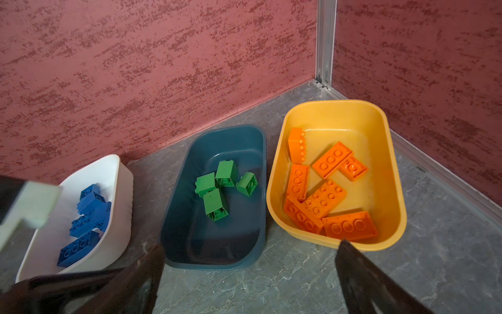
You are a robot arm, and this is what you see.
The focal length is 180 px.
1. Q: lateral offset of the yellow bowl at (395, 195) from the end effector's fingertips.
I'd say 0.182 m right.
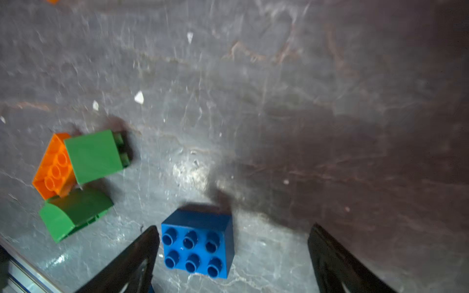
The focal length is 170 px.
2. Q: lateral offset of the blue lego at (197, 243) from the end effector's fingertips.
I'd say 0.022 m left.
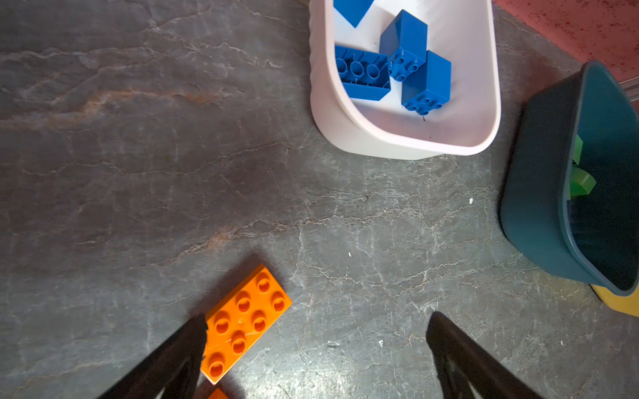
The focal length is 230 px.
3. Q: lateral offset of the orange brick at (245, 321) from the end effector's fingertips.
I'd say 0.045 m left.
